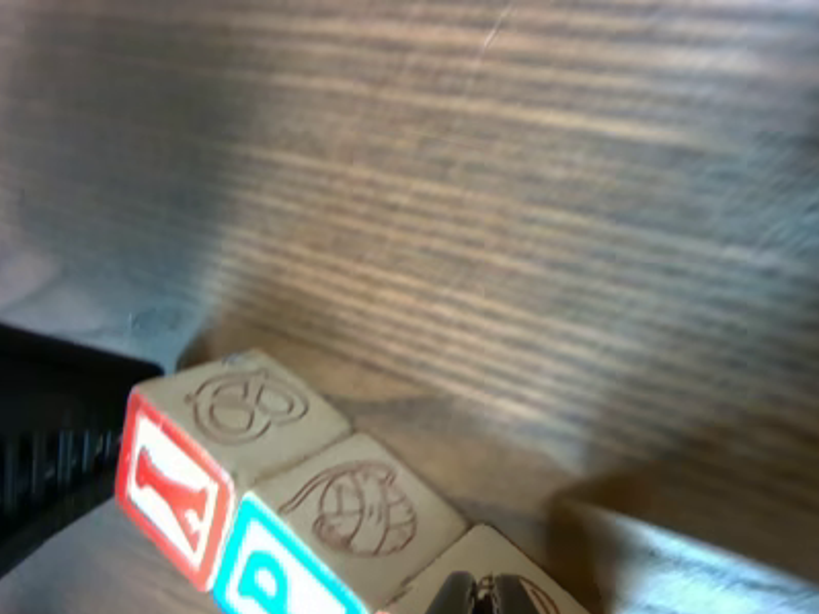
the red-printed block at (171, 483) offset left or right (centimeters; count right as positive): -6
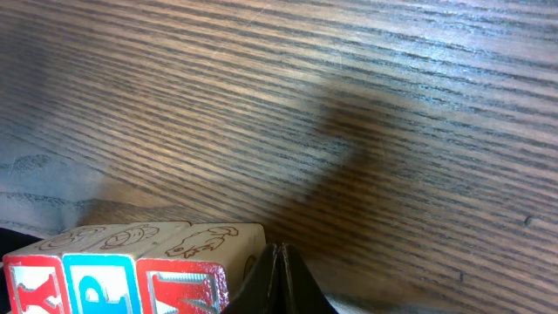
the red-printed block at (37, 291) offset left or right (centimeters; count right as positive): -8
